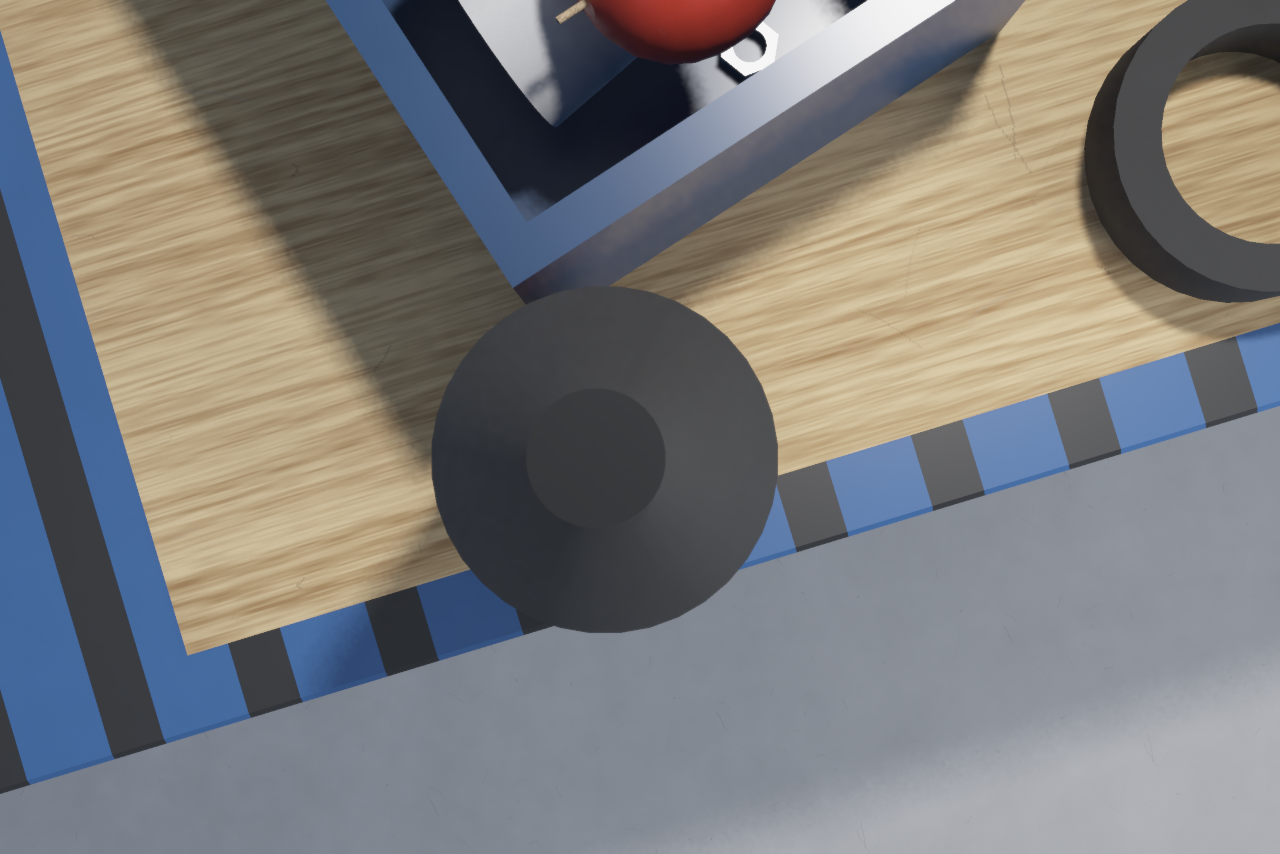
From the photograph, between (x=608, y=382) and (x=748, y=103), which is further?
(x=748, y=103)

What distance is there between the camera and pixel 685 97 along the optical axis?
749mm

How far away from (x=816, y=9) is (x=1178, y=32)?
13.0 centimetres

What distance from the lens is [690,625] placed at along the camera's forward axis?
159.2cm

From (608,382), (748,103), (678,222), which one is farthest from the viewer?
(678,222)

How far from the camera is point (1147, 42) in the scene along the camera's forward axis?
0.703 metres

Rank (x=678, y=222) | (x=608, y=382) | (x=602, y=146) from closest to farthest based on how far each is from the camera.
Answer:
1. (x=608, y=382)
2. (x=678, y=222)
3. (x=602, y=146)

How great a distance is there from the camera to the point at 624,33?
607mm

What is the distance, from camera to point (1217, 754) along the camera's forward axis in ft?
5.208

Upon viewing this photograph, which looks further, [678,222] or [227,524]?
[227,524]

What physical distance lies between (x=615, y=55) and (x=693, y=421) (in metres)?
0.229

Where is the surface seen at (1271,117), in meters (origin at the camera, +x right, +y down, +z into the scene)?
(0.232, -0.114, 0.750)

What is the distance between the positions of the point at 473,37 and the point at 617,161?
70mm

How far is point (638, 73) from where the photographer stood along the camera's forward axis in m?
0.749

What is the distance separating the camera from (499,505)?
0.484 meters

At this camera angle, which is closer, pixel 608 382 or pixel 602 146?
pixel 608 382

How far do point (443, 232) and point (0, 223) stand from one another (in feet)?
0.536

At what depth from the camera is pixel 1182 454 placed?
5.223ft

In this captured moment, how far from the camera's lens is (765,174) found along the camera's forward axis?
717mm

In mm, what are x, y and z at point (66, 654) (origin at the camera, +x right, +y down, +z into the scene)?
(-210, 83, 750)

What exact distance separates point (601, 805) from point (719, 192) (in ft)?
3.231

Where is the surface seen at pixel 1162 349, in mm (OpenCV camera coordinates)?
(191, -28, 749)

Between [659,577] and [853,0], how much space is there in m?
0.329
